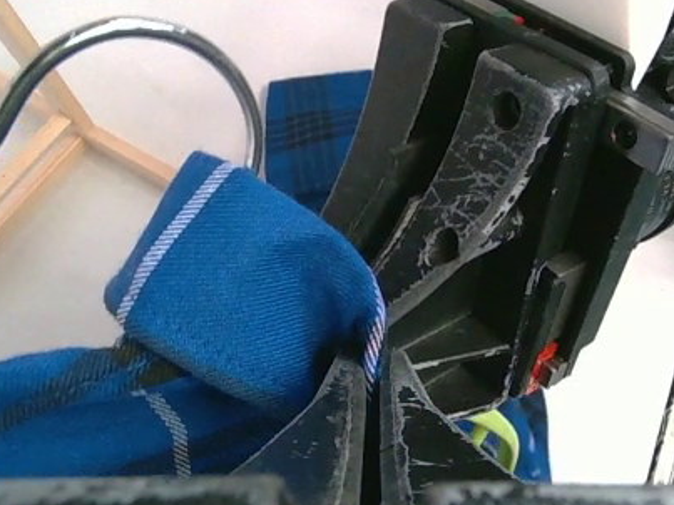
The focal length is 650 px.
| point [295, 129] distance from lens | 54 cm |
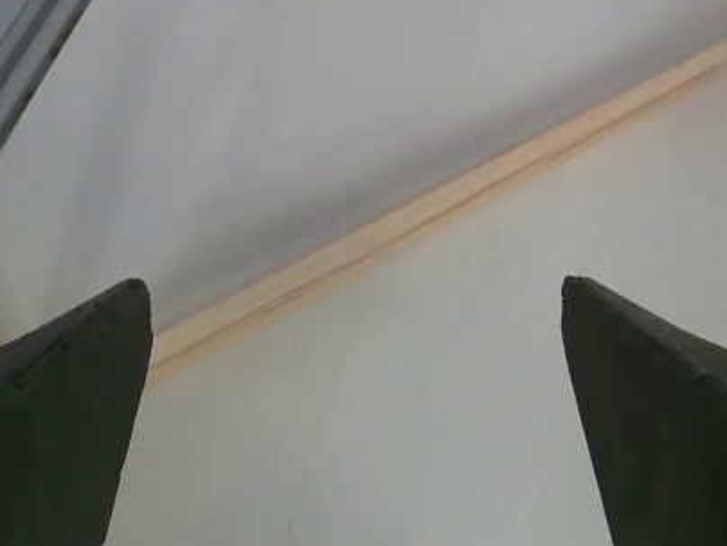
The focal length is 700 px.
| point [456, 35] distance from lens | 47 cm |
